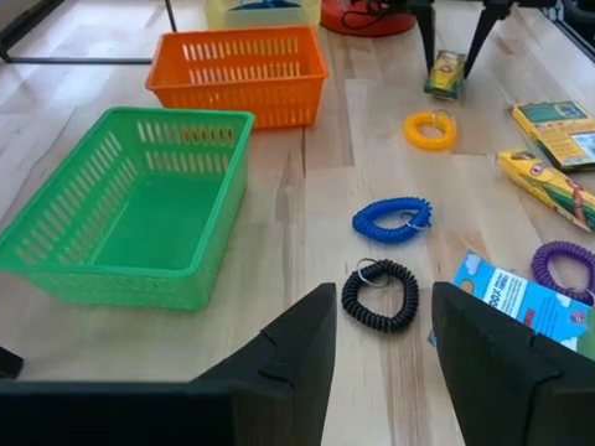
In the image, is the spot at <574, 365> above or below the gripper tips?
Below

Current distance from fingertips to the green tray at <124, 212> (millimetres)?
Around 266 millimetres

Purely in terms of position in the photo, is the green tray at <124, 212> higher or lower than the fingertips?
Higher

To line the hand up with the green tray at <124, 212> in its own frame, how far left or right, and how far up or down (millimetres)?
Left 182 millimetres, then down 37 millimetres

